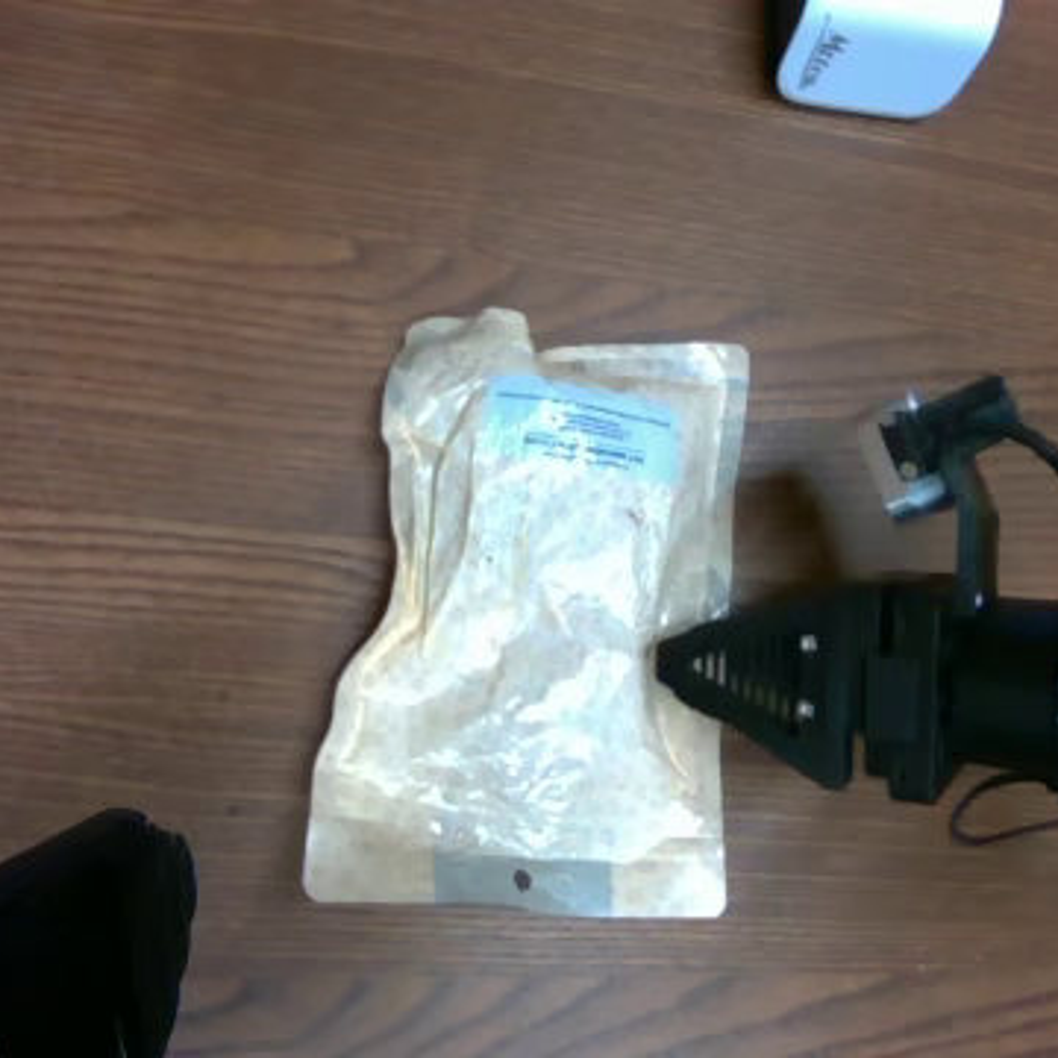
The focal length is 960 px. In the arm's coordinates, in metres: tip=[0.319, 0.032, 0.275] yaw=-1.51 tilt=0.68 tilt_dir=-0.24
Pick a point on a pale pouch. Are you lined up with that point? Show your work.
Pale pouch: at (515, 789)
Where the gripper would land if it went straight down: (455, 753)
Error right in the image ≈ 0.022 m
Error up in the image ≈ -0.012 m
Image right, in the arm's axes = (cos(yaw), sin(yaw)) = (cos(-1.51), sin(-1.51)) = (0.061, -0.998)
Image up, in the arm's axes = (-sin(yaw), cos(yaw)) = (0.998, 0.061)
Move = error right × image right + error up × image up = 0.022 × (0.061, -0.998) + (-0.012) × (0.998, 0.061) = (-0.011, -0.023) m
Goal = tip + move = (0.319, 0.032) + (-0.011, -0.023) = (0.308, 0.009) m
Length of the move = √((-0.011)² + (-0.023)²) = 0.025 m
Lined up (within 0.02 m)? 0.025 ≥ 0.02, so no
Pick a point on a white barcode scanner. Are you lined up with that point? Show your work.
White barcode scanner: at (874, 57)
Where the gripper would land if it went straight down: (455, 753)
Error right in the image ≈ 0.166 m
Error up in the image ≈ 0.298 m
Image right, in the arm's axes = (cos(yaw), sin(yaw)) = (cos(-1.51), sin(-1.51)) = (0.061, -0.998)
Image up, in the arm's axes = (-sin(yaw), cos(yaw)) = (0.998, 0.061)
Move = error right × image right + error up × image up = 0.166 × (0.061, -0.998) + 0.298 × (0.998, 0.061) = (0.308, -0.147) m
Goal = tip + move = (0.319, 0.032) + (0.308, -0.147) = (0.627, -0.115) m
Length of the move = √(0.308² + (-0.147)²) = 0.341 m
Lined up (within 0.02 m)? 0.341 ≥ 0.02, so no
